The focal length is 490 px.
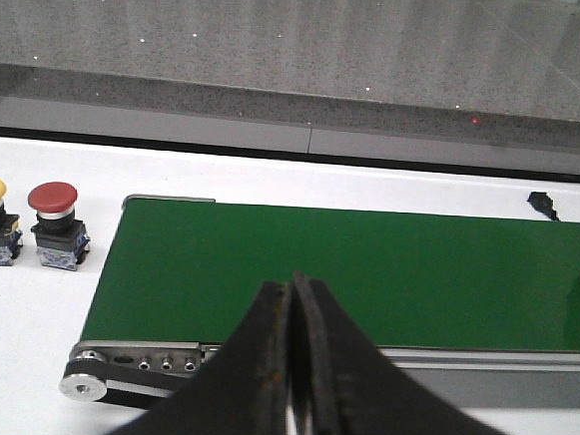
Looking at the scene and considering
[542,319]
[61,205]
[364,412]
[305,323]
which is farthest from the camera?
[61,205]

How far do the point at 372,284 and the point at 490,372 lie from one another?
10.2 centimetres

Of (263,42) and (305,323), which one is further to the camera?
(263,42)

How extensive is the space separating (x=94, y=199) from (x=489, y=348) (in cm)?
41.1

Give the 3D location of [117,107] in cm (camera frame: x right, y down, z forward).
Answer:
(-20.7, -13.2, 58.5)

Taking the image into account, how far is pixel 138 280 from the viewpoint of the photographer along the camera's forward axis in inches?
14.11

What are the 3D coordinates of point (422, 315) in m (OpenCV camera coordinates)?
(0.097, 0.072, 0.363)

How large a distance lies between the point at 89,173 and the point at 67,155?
0.05 m

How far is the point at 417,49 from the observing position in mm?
732

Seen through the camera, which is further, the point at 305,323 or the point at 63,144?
the point at 63,144

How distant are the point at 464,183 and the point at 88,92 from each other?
1.569 feet

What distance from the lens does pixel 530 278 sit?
406 millimetres

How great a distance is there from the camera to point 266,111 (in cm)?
58.7

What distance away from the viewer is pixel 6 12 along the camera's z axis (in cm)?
66.0

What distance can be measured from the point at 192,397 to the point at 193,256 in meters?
0.32

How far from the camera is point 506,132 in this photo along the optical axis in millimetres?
612

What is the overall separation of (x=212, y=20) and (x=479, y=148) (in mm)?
430

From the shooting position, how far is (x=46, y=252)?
43.6 centimetres

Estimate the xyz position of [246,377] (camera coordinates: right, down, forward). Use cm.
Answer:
(-0.7, 2.4, 7.4)

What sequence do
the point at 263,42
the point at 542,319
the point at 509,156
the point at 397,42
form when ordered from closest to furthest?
the point at 542,319, the point at 509,156, the point at 263,42, the point at 397,42

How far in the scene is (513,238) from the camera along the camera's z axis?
17.49 inches

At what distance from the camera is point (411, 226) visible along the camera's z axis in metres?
0.44

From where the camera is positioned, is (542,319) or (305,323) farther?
(542,319)
